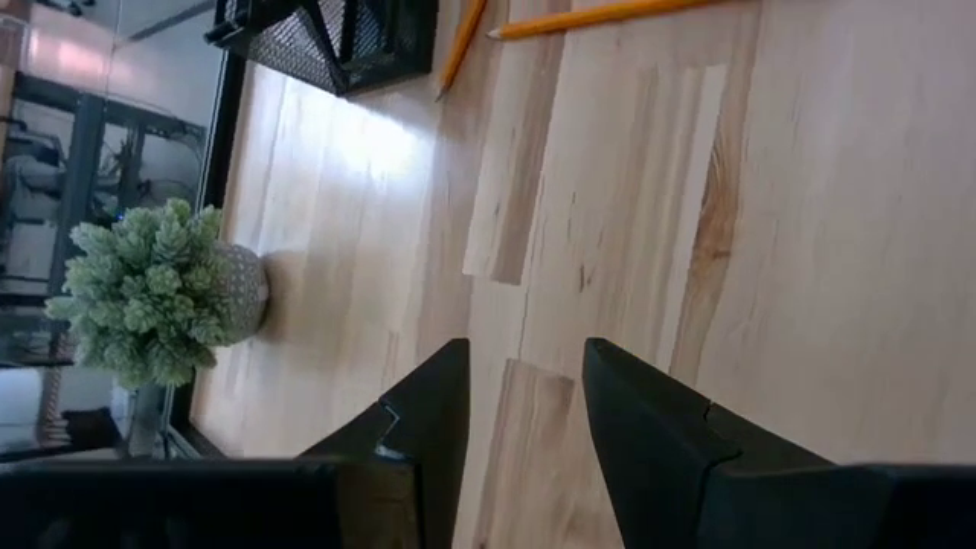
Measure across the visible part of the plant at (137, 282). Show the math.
Physical size ≈ 13.2 cm
Edges: (136, 210), (139, 385)
Size in the image = √((139 - 136)² + (385 - 210)²) = 175 px
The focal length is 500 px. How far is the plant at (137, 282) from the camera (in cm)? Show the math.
Distance = focal length × physical size / size in the image = 500 × 13.2 / 175 = 37.7 cm
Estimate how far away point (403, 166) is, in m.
0.338
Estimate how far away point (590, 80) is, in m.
0.249
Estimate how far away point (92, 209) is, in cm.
265.8
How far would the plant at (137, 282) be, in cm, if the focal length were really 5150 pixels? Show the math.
Distance = focal length × physical size / size in the image = 5150 × 13.2 / 175 = 388.5 cm
